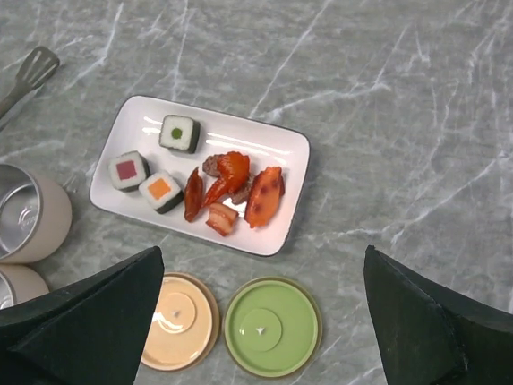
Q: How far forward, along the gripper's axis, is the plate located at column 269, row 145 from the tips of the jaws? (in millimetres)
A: ~258 mm
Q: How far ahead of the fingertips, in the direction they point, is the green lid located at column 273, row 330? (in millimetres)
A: ~71 mm
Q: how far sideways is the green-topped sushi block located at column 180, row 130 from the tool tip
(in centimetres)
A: Left: 11.0 cm
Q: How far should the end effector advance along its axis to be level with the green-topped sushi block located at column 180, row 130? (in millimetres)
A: ~269 mm
